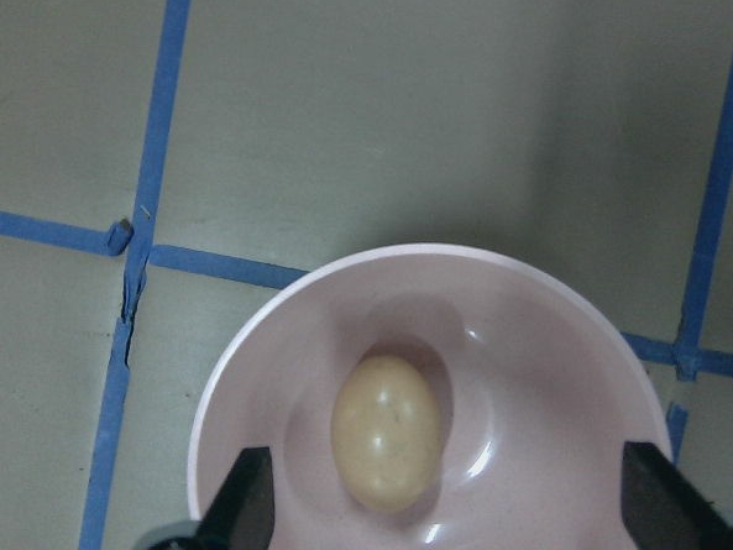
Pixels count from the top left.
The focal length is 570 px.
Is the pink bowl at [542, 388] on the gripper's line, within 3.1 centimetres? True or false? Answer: False.
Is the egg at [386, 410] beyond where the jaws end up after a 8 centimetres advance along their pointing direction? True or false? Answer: False.
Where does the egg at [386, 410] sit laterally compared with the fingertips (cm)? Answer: left by 1.7
